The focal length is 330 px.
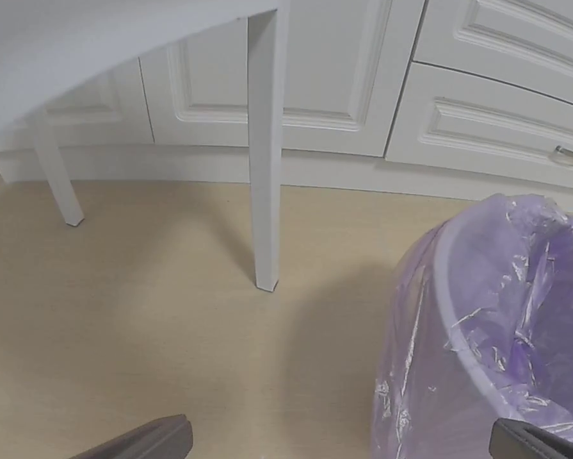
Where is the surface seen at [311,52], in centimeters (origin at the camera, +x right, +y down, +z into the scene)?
(3.0, -25.5, 45.3)

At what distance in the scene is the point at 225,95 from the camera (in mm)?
506

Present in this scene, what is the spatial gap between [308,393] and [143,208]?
425mm

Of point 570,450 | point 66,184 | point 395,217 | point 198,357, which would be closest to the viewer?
point 570,450

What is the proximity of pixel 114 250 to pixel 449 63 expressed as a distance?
59.4cm

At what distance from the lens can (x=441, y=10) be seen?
1.276 feet

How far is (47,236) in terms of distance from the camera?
526 mm

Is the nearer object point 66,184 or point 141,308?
point 141,308

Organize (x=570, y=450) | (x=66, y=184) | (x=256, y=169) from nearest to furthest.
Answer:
1. (x=570, y=450)
2. (x=256, y=169)
3. (x=66, y=184)

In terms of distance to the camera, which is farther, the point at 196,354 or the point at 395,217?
the point at 395,217

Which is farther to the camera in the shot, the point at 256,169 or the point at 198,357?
the point at 198,357

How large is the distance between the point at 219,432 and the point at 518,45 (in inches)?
26.38

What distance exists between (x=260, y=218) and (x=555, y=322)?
0.327 meters

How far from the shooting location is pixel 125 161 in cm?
60.3

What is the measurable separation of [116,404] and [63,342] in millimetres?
123

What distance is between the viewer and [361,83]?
0.480 m

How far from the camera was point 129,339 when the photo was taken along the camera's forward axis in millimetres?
403

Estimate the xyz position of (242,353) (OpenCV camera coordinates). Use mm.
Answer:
(-57, 152, 397)

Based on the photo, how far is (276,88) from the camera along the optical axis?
0.892 feet

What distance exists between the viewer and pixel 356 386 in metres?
0.367

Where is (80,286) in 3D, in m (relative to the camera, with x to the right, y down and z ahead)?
(-0.309, 0.078, 0.458)

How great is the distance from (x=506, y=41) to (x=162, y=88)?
0.530 m

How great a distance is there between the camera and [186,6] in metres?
0.126
